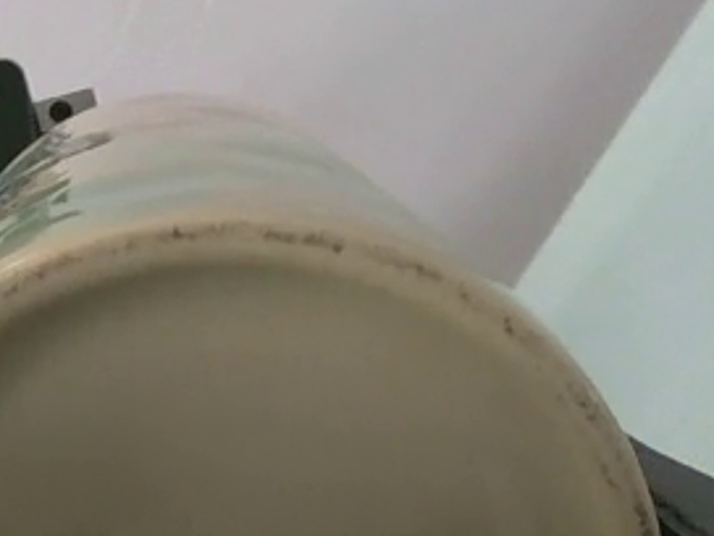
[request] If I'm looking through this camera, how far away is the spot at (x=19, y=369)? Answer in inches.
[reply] Approximately 3.1 in
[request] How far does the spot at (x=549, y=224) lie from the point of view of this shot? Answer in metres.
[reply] Approximately 0.847 m
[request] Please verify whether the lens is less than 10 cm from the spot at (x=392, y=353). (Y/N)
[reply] Y
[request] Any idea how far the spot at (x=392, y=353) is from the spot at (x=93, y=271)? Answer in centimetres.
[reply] Approximately 2.4 cm
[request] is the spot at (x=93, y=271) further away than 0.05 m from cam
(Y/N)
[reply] Y
